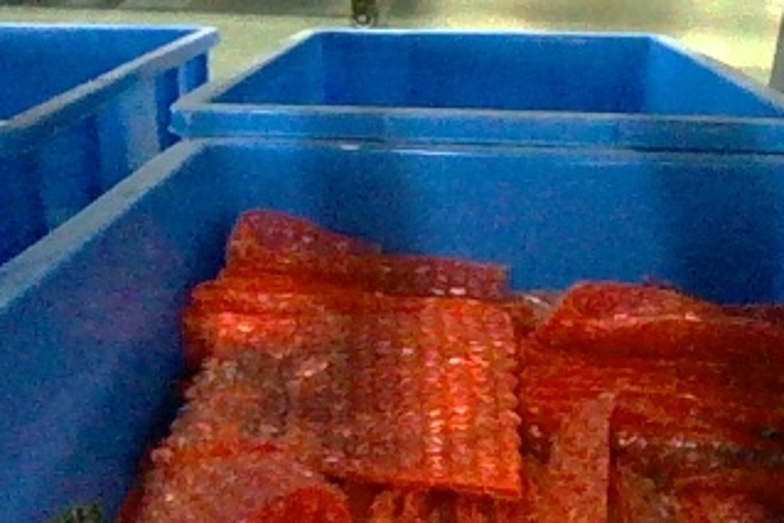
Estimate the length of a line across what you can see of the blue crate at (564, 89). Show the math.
Actual span ≈ 34.8 cm
Edge pixels: (233, 80), (781, 96)
Apparent span = √((781 − 233)² + (96 − 80)²) = 548 px
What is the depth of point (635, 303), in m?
0.427
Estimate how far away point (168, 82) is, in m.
0.809
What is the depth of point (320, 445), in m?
0.367
